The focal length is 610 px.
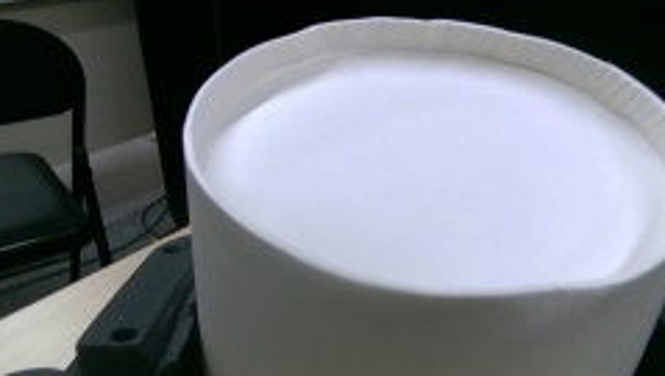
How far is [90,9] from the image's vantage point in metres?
1.681

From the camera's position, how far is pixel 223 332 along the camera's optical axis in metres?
0.066

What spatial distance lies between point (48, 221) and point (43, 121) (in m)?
0.662

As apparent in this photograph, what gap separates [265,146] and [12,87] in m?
0.997

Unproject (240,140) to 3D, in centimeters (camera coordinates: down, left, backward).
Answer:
(-0.5, 1.1, -7.2)

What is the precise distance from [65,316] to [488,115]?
0.442m

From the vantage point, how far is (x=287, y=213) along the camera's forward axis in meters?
0.062

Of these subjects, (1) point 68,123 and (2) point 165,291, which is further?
(1) point 68,123

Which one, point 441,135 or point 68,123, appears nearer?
point 441,135

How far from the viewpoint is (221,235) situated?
60 mm

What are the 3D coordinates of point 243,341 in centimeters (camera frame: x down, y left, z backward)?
(1.6, 0.9, -6.3)

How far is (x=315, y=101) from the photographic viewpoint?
0.079m

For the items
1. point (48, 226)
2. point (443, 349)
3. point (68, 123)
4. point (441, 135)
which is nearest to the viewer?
point (443, 349)

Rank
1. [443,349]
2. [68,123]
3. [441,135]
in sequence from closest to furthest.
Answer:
[443,349], [441,135], [68,123]

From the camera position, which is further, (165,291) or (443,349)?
(165,291)

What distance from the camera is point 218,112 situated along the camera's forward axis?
0.073m

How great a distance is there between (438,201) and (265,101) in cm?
2.7

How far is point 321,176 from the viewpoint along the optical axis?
67 mm

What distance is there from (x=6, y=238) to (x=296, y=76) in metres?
1.066

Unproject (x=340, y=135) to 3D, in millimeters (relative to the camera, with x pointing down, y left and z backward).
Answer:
(-6, -1, -73)

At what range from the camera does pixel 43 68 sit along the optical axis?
0.950m

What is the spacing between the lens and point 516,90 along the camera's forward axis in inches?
3.24
